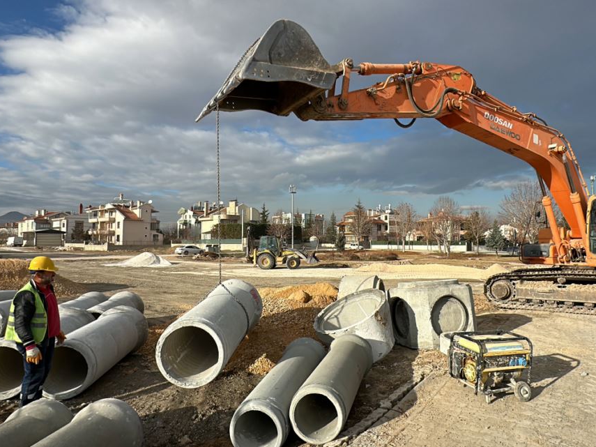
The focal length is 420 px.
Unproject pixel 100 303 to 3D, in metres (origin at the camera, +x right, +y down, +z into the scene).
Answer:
(-4.29, 1.75, 9.56)

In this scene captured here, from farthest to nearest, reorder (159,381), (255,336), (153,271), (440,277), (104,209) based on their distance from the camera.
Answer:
(104,209), (153,271), (440,277), (255,336), (159,381)

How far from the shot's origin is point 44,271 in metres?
5.24

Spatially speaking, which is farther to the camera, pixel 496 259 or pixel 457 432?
pixel 496 259

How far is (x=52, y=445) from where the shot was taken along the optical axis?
11.2ft

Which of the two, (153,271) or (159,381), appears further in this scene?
(153,271)

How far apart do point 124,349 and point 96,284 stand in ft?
49.7

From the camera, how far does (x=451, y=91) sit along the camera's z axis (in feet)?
28.8

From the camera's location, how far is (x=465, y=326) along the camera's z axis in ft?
24.7

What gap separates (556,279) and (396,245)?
161ft

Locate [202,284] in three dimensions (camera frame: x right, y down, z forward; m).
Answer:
(-4.39, 2.86, 20.08)

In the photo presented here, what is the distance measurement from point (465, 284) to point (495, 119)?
4191 millimetres

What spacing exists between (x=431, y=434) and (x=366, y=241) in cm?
5951

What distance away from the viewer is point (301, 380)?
4.90 metres

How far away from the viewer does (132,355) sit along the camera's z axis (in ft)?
24.6

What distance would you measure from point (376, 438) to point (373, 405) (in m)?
1.02

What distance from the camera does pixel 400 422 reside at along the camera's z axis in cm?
452

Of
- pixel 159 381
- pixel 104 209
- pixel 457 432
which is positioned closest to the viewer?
pixel 457 432

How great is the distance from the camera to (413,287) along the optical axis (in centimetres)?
749

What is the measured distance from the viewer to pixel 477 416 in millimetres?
4634

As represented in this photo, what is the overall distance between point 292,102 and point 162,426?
4809mm

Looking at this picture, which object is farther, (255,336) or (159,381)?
(255,336)

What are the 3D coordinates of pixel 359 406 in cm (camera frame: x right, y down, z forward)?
(77, 226, 520)
